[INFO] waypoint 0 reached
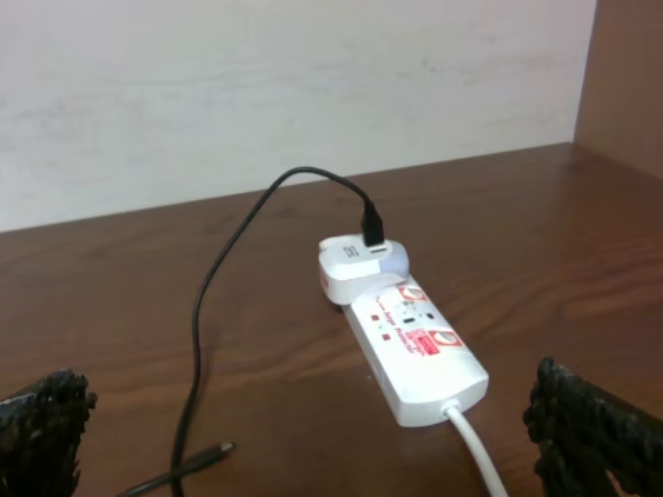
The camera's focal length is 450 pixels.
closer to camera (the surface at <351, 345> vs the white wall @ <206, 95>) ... surface at <351, 345>
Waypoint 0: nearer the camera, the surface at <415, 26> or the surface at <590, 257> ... surface at <590, 257>
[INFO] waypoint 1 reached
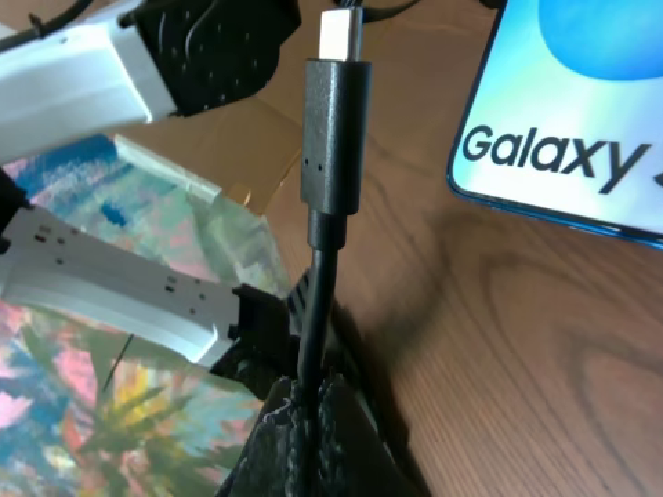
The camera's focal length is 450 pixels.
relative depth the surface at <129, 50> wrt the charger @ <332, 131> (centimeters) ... 13
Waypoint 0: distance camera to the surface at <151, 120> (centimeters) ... 53
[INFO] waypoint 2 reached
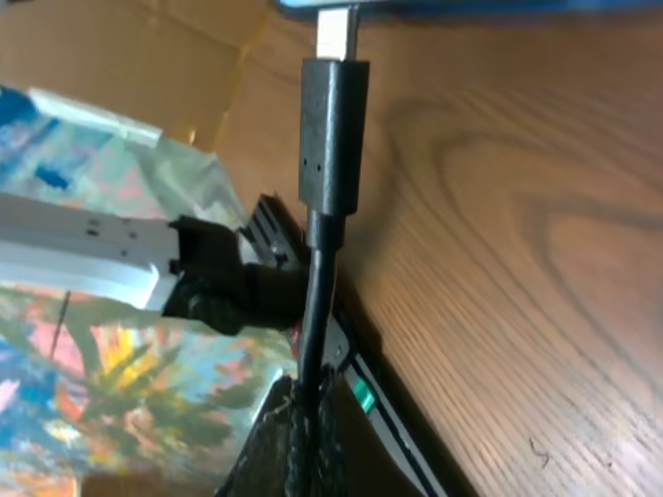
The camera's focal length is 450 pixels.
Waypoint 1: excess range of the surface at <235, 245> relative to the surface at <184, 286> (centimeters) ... 64
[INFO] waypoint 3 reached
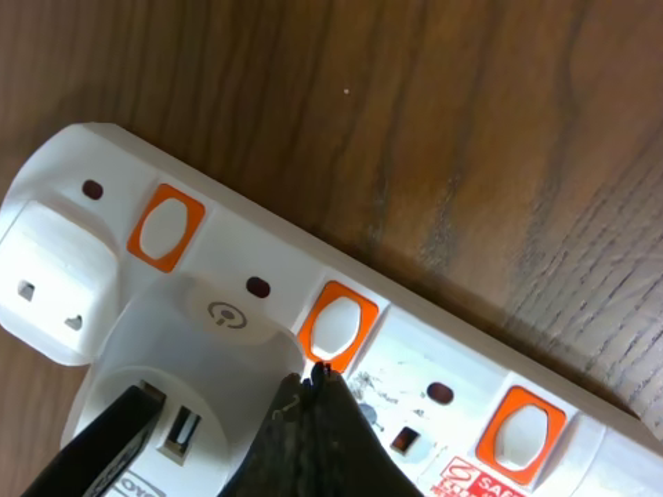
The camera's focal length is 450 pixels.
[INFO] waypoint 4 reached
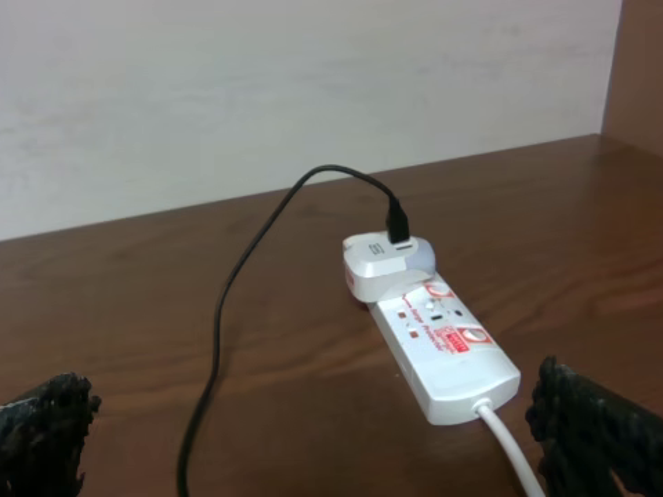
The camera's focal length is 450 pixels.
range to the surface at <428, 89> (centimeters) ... 61
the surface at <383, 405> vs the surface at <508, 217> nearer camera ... surface at <383, 405>
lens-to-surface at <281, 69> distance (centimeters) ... 55
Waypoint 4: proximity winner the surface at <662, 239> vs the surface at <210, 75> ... surface at <662, 239>
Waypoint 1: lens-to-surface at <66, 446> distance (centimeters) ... 114
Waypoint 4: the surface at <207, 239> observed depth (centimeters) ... 52
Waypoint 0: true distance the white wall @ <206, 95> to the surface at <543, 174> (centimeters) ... 45
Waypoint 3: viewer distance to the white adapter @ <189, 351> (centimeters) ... 9
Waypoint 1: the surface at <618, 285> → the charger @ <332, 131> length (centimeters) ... 31
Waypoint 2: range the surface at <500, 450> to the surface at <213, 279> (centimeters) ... 24
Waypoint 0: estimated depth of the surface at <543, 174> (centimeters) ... 61
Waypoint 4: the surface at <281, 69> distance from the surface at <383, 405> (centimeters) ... 42
